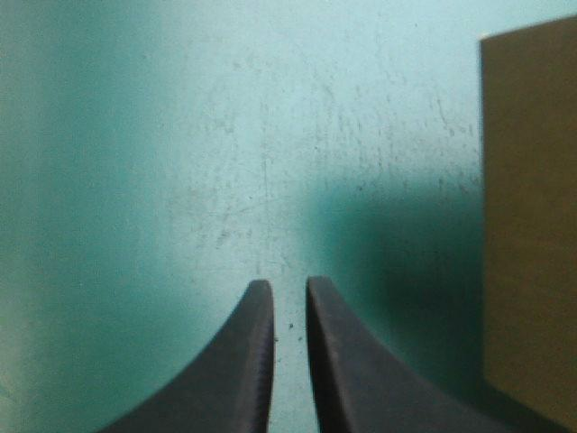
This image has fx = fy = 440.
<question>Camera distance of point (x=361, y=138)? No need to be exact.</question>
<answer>34 cm</answer>
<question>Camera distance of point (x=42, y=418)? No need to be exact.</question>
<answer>25 cm</answer>
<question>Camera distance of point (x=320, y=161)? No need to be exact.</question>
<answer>33 cm</answer>
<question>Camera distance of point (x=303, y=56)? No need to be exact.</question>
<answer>34 cm</answer>
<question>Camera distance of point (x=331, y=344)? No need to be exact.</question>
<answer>8 cm</answer>
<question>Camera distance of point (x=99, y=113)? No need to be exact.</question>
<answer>30 cm</answer>
